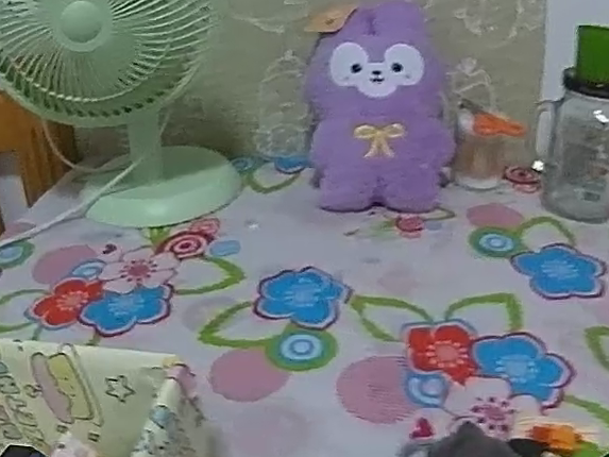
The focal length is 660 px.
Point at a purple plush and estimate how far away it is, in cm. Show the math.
Position in the image: (382, 142)
Endpoints: (315, 113), (442, 102)
Apparent span = sqrt((442 - 315)^2 + (113 - 102)^2) = 127 px
Actual span: about 12.4 cm
Distance from the camera = focal length * actual span / apparent span = 660 * 12.4 / 127 = 64.4 cm
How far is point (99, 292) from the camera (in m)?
0.52
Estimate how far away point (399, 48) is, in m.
0.62
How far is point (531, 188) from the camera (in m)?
0.67
